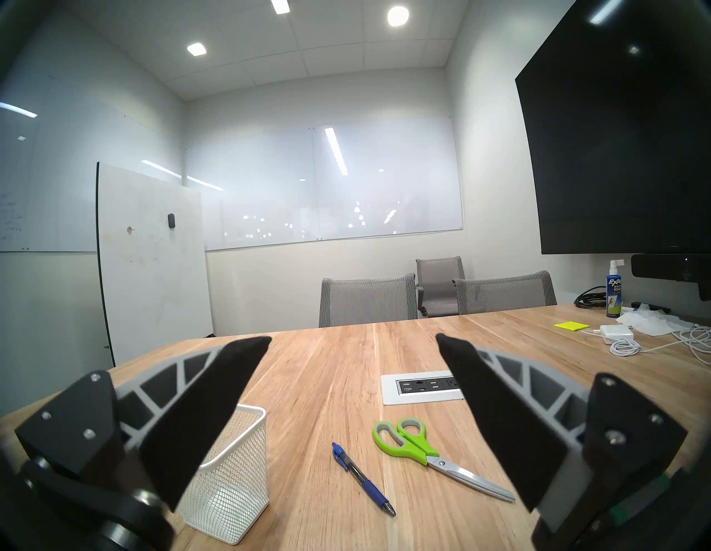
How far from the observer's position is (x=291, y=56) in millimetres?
2396

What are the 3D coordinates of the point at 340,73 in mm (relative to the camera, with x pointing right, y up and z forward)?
(-119, 2113, 2728)

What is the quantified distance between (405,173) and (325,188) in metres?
0.838

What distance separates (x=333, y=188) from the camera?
2.772m

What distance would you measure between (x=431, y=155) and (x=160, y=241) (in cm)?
265.6

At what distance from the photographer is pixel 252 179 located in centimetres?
283.2

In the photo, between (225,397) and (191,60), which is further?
(191,60)

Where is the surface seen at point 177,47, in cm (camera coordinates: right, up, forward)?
(-157.0, 199.4, 196.4)

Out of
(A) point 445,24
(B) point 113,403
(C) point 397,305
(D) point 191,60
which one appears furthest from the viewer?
(D) point 191,60

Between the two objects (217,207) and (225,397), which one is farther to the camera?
(217,207)

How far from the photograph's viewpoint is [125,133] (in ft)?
6.552

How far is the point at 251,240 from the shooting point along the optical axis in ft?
9.330

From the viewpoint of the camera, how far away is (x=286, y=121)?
2.791 metres

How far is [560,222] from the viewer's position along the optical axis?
3.564ft

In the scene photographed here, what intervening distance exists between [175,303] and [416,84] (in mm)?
3217

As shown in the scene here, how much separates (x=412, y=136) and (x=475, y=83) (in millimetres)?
815

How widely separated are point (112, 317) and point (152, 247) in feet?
2.137

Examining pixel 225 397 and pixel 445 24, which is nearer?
pixel 225 397

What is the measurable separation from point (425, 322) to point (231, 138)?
295.4 cm

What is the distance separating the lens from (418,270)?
8.638 ft

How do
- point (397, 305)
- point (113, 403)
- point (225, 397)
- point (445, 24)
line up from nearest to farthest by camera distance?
point (113, 403), point (225, 397), point (397, 305), point (445, 24)

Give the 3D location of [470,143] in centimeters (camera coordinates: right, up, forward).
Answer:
(106.0, 111.0, 228.9)

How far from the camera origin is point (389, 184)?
273.1 cm
